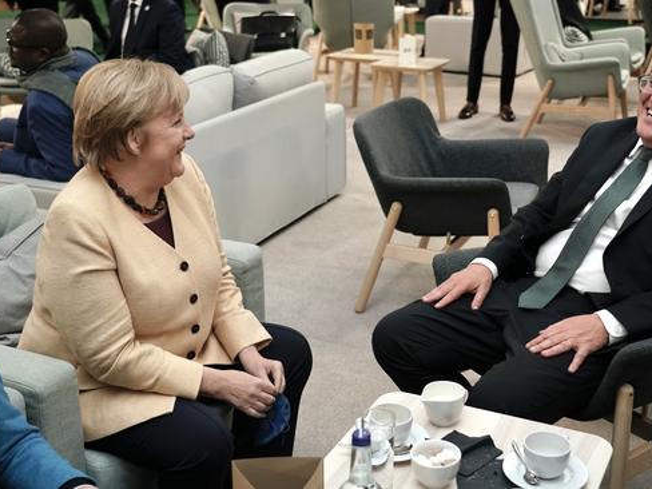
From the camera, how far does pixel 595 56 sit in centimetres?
648

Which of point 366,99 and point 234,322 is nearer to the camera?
point 234,322

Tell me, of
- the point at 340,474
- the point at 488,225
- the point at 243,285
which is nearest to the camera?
the point at 340,474

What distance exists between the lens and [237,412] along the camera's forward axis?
2.48 m

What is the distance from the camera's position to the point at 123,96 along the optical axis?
2279mm

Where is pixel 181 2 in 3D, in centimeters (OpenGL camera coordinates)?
(-152, 255, -1017)

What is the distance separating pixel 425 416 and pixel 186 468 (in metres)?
0.56

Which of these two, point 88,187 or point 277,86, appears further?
point 277,86

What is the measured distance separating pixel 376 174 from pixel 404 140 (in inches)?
12.5

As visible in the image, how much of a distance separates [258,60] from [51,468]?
3.07m

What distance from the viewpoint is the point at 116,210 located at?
2282 millimetres

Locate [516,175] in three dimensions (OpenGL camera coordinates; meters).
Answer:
(0.79, 0.29, -3.97)

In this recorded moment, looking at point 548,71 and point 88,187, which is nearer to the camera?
point 88,187

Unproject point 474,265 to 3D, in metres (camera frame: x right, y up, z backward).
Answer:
(0.44, -0.06, -2.84)

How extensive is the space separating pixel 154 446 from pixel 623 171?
4.93ft

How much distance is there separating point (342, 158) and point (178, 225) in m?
3.00

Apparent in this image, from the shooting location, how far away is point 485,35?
6864mm

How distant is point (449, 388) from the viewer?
2.16 meters

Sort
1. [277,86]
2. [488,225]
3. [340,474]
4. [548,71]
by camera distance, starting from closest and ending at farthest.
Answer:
[340,474], [488,225], [277,86], [548,71]

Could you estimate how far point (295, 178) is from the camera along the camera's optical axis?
4876mm

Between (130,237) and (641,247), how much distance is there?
135 centimetres

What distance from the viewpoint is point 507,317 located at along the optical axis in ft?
8.93

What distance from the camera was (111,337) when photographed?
2.23m
